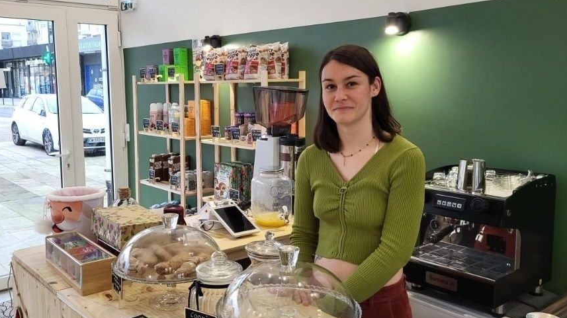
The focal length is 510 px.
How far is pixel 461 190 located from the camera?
2.01 meters

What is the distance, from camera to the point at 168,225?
169cm

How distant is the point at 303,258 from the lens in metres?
1.83

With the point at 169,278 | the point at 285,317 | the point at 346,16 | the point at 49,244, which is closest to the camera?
the point at 285,317

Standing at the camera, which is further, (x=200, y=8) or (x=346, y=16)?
(x=200, y=8)

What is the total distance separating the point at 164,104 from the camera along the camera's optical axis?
431 cm

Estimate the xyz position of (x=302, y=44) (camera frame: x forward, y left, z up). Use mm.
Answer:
(3271, -119, 737)

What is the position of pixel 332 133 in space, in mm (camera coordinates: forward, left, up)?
(1780, -172, 88)

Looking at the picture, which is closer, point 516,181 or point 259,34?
point 516,181

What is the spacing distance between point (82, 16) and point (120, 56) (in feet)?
1.66

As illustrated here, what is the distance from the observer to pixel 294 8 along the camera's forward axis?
10.8 ft

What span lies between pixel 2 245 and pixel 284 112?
305 cm

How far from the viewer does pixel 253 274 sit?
126 cm

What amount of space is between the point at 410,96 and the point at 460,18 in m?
0.46

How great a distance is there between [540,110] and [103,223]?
6.15 ft

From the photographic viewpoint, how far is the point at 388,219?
157 centimetres

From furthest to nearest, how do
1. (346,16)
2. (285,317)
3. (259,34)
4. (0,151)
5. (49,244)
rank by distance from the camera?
(0,151), (259,34), (346,16), (49,244), (285,317)

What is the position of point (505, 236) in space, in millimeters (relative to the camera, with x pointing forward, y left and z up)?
(2005, -879, -306)

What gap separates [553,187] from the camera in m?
2.09

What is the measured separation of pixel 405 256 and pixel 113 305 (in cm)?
96

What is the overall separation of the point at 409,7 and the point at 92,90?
336 centimetres

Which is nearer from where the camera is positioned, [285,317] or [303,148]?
[285,317]

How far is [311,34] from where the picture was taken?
3.20 meters
